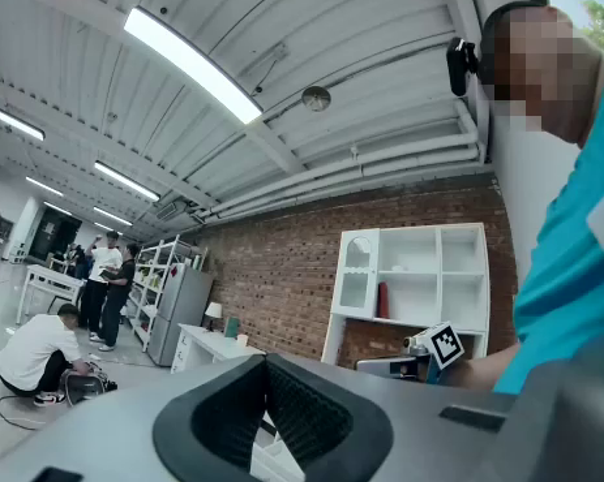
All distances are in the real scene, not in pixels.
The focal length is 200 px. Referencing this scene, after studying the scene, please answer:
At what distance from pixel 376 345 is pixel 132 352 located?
123.56 inches

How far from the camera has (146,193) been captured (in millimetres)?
2572

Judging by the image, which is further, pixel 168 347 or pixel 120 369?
pixel 168 347

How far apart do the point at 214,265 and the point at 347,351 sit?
2428 mm

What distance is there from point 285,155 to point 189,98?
1159 mm

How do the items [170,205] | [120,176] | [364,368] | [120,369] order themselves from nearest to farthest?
[364,368] → [120,369] → [120,176] → [170,205]

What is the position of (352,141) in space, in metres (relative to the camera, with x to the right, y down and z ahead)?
(0.538, -1.017, 1.954)

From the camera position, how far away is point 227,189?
10.085 feet

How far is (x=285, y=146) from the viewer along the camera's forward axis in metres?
2.094

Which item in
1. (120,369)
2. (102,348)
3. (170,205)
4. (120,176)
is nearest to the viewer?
(120,369)

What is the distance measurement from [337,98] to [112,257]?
11.563ft

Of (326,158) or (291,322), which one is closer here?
(291,322)

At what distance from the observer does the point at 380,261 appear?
1390mm

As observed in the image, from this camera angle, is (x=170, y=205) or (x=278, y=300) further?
(x=170, y=205)

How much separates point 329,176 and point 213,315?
211.2cm

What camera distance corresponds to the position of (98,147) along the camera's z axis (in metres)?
1.785

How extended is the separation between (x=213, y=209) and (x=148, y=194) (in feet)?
3.788

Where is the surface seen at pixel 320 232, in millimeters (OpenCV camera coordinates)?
(198, -93, 2159)

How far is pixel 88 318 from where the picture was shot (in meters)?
1.816

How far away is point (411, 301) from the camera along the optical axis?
1346mm

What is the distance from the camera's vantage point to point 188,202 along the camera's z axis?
138.12 inches

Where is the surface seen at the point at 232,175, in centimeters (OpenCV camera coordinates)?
(-98.2, -98.7, 272.1)

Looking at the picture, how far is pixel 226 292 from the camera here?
2.574 metres
